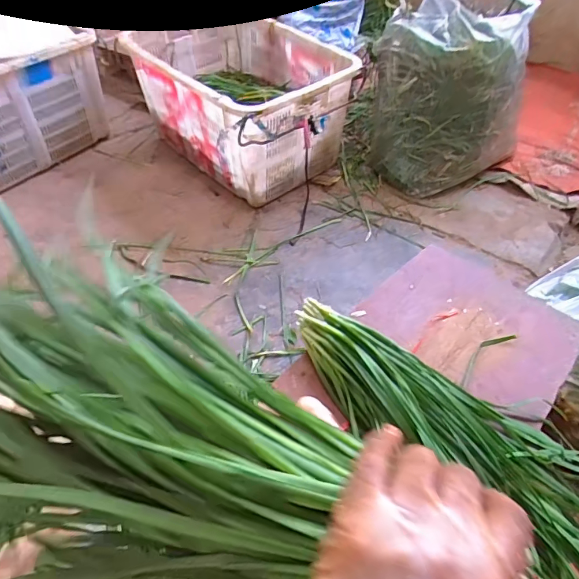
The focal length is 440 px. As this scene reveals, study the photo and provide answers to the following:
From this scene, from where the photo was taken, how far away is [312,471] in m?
0.233

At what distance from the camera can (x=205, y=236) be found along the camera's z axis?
1320mm

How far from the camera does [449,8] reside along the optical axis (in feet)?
3.895

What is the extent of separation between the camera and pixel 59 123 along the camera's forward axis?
4.875ft

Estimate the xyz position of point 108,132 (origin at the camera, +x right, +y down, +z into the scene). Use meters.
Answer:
(-0.696, -0.609, 1.703)

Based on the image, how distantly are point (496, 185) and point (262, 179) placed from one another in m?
0.816

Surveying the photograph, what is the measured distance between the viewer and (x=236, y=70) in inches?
65.02

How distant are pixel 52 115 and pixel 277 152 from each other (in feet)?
2.538

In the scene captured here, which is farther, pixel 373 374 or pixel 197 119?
pixel 197 119

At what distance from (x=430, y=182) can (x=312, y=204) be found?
0.391m

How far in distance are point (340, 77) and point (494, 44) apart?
1.374 feet

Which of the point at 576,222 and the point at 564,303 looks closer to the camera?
the point at 564,303

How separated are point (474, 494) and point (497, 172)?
5.006ft

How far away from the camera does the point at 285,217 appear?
141.9 centimetres

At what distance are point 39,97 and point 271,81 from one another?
0.766 metres

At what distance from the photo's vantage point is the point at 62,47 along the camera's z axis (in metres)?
1.344

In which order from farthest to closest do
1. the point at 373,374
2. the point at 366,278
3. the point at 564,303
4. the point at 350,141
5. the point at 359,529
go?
the point at 350,141
the point at 366,278
the point at 564,303
the point at 373,374
the point at 359,529

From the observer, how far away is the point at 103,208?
4.505 ft

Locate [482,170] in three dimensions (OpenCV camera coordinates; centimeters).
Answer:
(65.4, -40.4, 145.1)

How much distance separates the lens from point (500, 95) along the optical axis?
1.274 m

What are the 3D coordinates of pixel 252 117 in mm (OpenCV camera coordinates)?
(-94, -447, 1130)

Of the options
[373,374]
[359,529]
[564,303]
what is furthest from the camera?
[564,303]

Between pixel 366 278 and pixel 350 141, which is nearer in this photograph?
pixel 366 278
